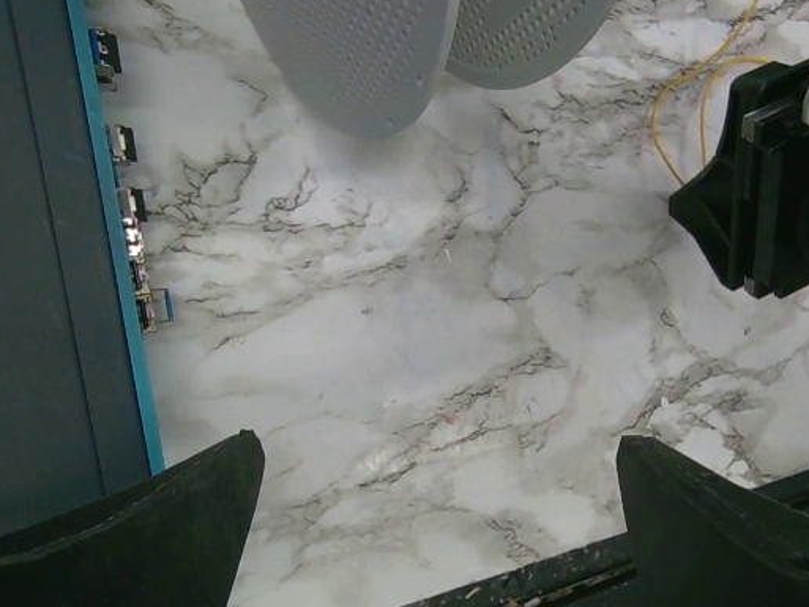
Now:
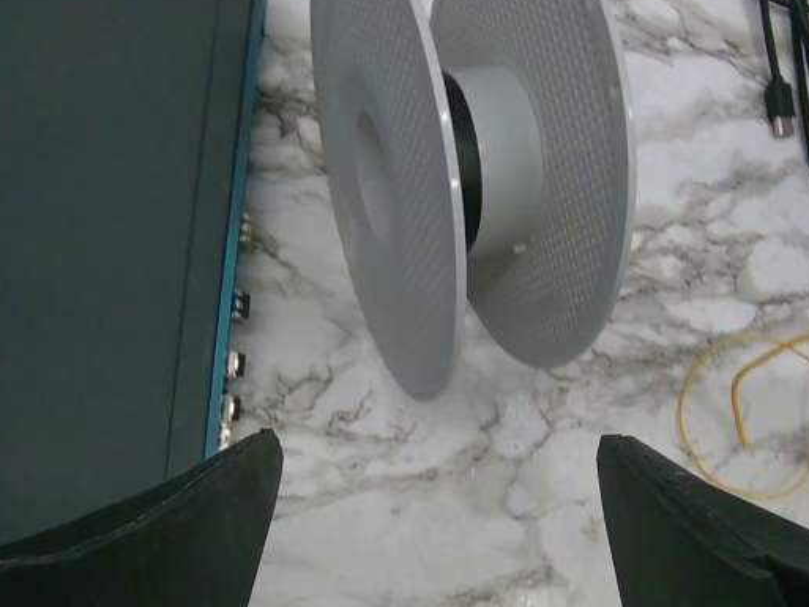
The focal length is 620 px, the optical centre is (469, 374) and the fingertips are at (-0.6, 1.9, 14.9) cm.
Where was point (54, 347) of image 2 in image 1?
out of view
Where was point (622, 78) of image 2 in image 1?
out of view
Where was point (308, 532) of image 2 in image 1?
[270, 351]
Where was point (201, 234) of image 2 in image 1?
out of view
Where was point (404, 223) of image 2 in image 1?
out of view
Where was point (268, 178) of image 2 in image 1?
out of view
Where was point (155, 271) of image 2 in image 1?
out of view
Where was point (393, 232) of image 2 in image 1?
out of view
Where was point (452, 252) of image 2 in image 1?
out of view
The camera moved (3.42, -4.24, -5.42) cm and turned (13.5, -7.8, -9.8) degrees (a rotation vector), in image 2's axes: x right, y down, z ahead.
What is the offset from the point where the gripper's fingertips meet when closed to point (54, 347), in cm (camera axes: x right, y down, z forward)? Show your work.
Same point in image 1: out of view, so can't triangulate
Estimated depth: about 27.4 cm
Right of the camera: about -18.6 cm
Down from the camera: about -1.2 cm
From the fingertips = (right, down, depth) - fingertips = (-18.6, -1.2, 27.4) - (-0.6, 1.9, 14.9) = (-18.0, -3.1, 12.5) cm
Would closing now pinch that exact spot? no
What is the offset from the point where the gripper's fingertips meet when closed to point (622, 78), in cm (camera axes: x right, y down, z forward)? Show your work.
Same point in image 1: out of view, so can't triangulate
Estimated depth: about 19.2 cm
Right of the camera = (x - centre x) * depth / focal length = (622 - 469) * 19.2 / 620 = 4.7 cm
Down from the camera = (y - centre y) * depth / focal length = (78 - 374) * 19.2 / 620 = -9.2 cm
From the fingertips = (right, down, depth) - fingertips = (4.7, -9.2, 19.2) - (-0.6, 1.9, 14.9) = (5.3, -11.1, 4.3) cm
Would closing now pinch that exact spot? no
